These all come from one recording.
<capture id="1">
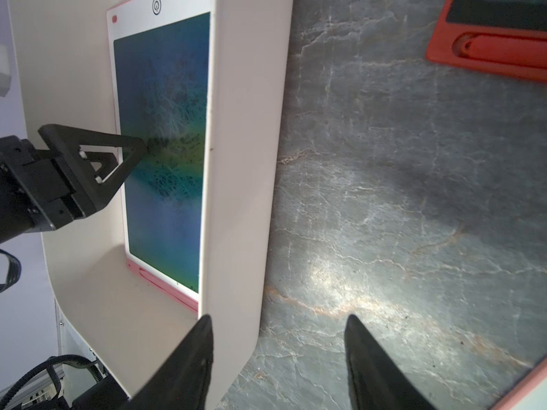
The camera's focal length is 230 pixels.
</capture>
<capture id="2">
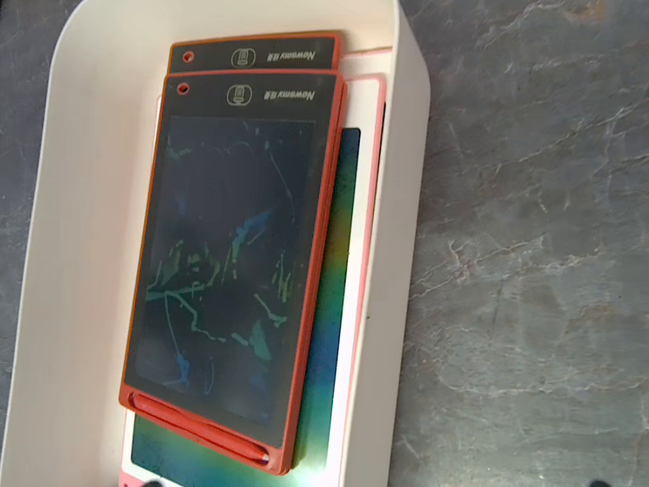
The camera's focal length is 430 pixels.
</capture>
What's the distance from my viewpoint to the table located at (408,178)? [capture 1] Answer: 12.9 centimeters
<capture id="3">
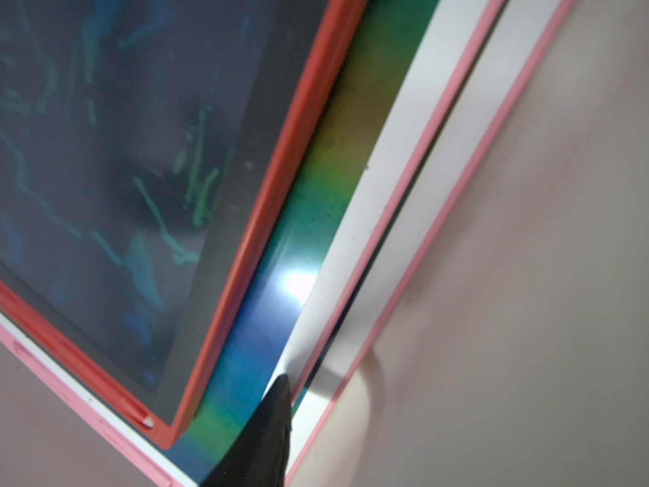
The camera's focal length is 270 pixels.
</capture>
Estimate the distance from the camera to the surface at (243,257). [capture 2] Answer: 28.2 centimeters
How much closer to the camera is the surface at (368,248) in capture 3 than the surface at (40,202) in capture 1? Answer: 8.0 centimeters
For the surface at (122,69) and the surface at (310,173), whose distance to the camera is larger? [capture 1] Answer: the surface at (122,69)
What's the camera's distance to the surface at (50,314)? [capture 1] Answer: 54.1 centimeters
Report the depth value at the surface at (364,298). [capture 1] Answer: 15.4 centimeters
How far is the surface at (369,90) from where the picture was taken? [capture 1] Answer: 13.1 centimeters
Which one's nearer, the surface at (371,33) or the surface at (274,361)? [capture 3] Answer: the surface at (371,33)
